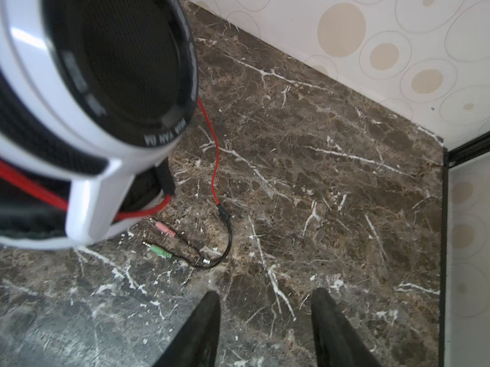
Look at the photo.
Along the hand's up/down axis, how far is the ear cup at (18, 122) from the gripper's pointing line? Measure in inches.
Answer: 2.9 inches up
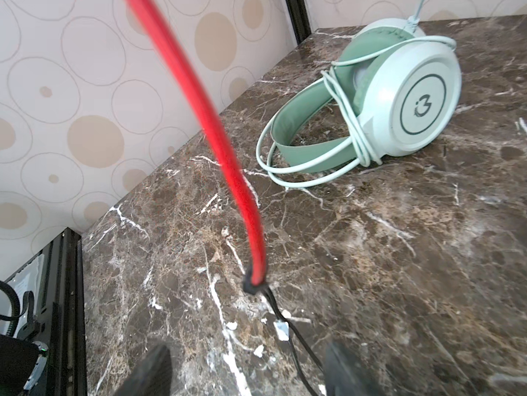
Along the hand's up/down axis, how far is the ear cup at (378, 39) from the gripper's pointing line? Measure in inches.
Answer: 4.8 inches up
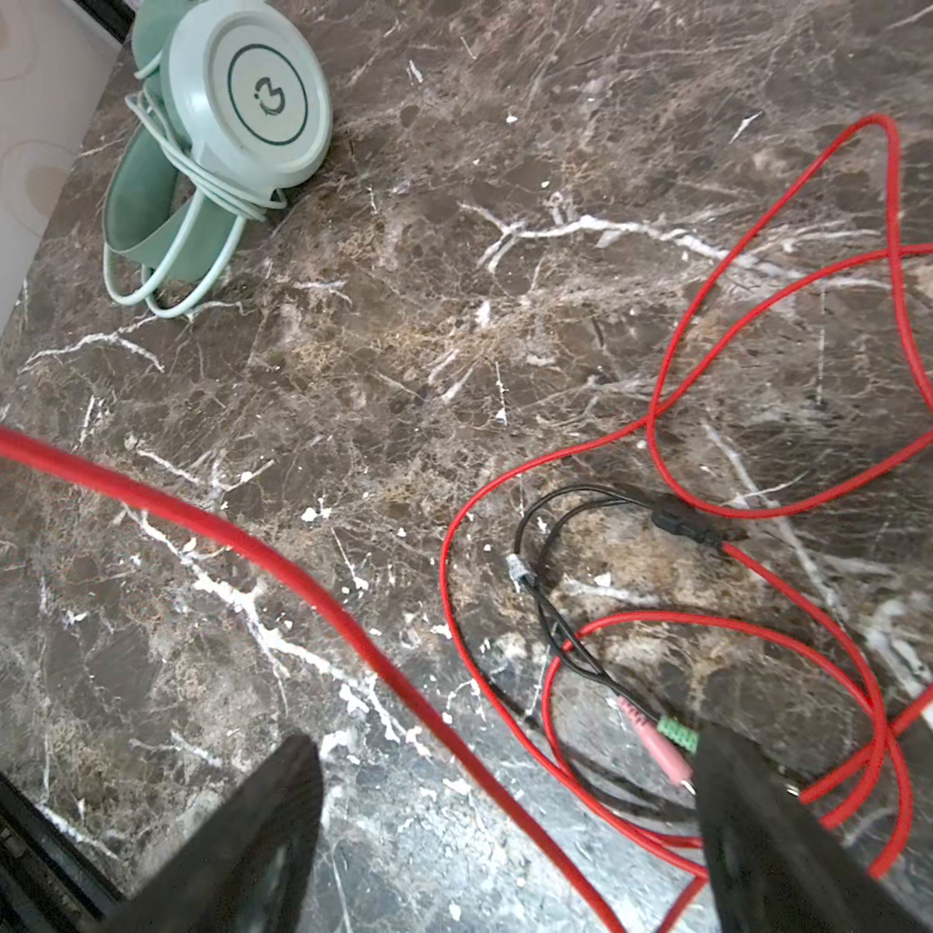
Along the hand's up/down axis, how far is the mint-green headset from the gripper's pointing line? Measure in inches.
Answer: 4.9 inches up
